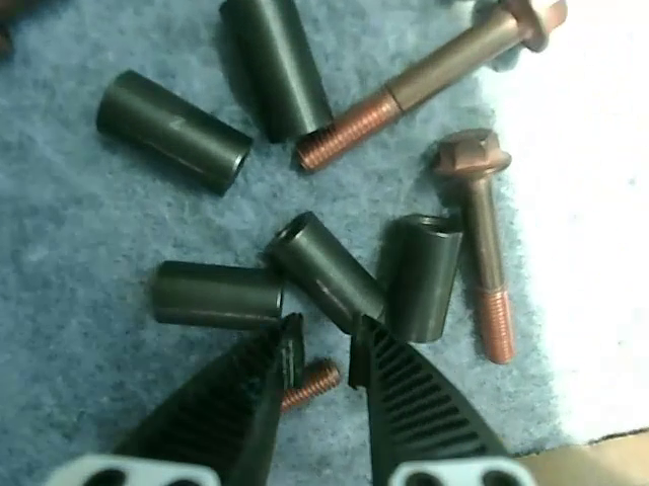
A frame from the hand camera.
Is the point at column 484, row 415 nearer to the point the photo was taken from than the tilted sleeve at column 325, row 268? No.
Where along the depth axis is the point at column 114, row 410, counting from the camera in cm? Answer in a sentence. The estimated depth of the point at column 114, row 410 from the camera is 14.9 cm.
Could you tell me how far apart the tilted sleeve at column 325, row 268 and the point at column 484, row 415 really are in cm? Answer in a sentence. The tilted sleeve at column 325, row 268 and the point at column 484, row 415 are 8.6 cm apart.
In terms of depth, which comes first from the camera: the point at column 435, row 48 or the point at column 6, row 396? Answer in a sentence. Measured from the camera, the closer of the point at column 435, row 48 and the point at column 6, row 396 is the point at column 435, row 48.
